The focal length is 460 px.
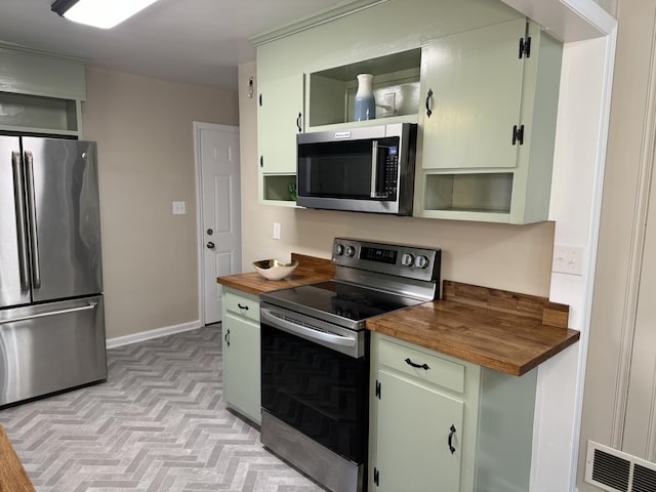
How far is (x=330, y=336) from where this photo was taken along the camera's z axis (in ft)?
6.69

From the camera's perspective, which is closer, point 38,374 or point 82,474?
point 82,474

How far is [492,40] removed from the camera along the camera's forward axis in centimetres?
176

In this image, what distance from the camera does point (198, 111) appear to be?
4375 millimetres

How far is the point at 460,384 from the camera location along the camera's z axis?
169 centimetres

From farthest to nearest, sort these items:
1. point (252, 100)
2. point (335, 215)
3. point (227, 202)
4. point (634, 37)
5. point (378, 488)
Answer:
point (227, 202), point (252, 100), point (335, 215), point (378, 488), point (634, 37)

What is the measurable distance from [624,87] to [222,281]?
219 cm

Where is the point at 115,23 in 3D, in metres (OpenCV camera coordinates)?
(-1.13, -1.19, 2.44)

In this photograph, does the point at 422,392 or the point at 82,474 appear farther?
the point at 82,474

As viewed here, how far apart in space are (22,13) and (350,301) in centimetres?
235

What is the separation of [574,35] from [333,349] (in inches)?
61.5

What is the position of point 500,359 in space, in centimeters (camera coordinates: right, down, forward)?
(58, 38, 153)

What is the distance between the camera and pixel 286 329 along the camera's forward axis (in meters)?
2.29

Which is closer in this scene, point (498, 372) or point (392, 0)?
point (498, 372)

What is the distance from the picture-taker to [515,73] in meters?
1.71

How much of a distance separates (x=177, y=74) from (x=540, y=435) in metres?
3.67

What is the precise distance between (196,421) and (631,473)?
2291 millimetres

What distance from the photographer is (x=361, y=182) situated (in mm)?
2219

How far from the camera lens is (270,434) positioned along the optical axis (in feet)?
8.21

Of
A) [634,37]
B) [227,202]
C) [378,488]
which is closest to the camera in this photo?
[634,37]

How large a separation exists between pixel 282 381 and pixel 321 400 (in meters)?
0.30

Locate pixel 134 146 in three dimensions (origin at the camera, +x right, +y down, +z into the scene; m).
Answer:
(-1.69, -0.87, 4.01)

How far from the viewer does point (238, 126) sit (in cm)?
471
